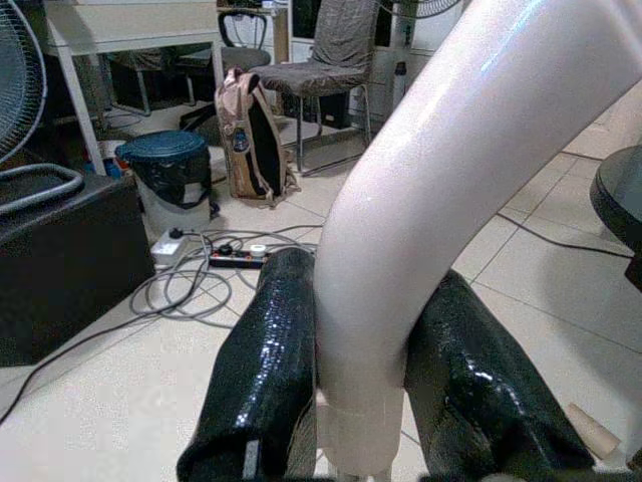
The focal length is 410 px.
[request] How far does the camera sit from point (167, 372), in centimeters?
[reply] It's 85.4 cm away.
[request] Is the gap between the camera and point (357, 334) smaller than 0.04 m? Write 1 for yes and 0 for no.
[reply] 0
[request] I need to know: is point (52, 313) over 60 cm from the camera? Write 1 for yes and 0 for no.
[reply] 1
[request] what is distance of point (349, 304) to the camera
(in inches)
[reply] The depth is 2.7 in.
